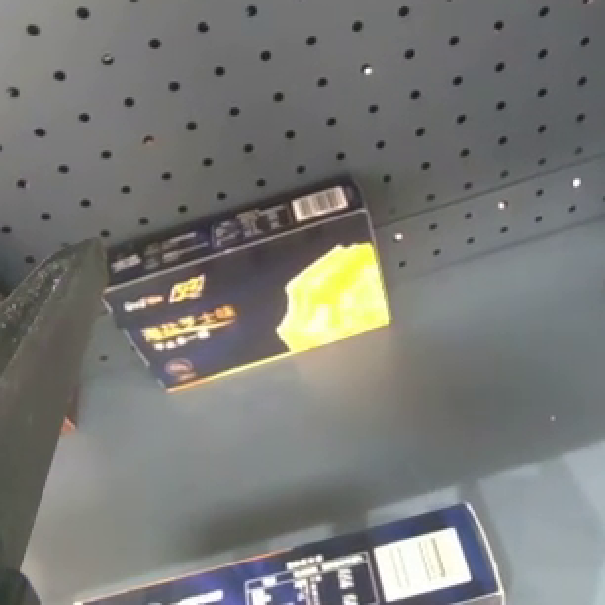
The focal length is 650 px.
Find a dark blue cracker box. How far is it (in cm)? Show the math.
Pixel: (240, 289)
Edge pixels: (119, 326), (374, 248)
Span in pixels = √((374 − 119)² + (326 − 248)²) = 267 px
True span ≈ 16.2 cm
Depth = focal length × true span ÷ span in pixels = 650 × 16.2 ÷ 267 = 39.4 cm
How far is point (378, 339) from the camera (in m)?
0.44
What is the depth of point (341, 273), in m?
0.40
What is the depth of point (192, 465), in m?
0.41
